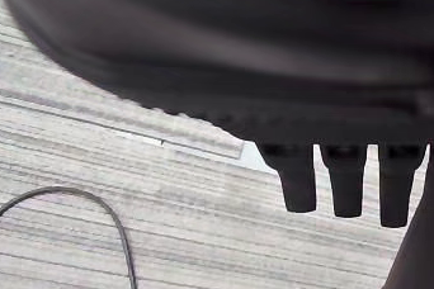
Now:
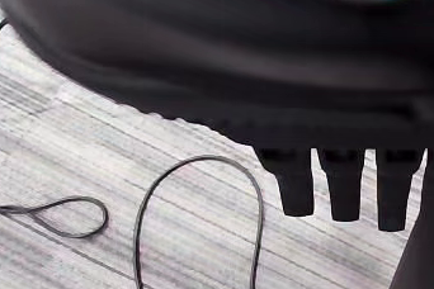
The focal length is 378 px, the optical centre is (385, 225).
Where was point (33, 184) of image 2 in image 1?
hidden
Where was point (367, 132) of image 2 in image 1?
on the gripper
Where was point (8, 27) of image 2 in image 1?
out of view
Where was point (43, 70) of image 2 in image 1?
hidden
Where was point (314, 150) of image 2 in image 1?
on the gripper
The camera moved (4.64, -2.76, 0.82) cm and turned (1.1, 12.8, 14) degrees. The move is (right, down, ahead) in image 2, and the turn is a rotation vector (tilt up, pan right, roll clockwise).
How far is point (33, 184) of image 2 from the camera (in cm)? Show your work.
In image 1: hidden, so can't triangulate
Depth by eye ≈ 71.9 cm
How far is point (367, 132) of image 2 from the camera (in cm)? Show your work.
In image 1: it moves with the camera, so can't triangulate
Depth by eye ≈ 6.2 cm
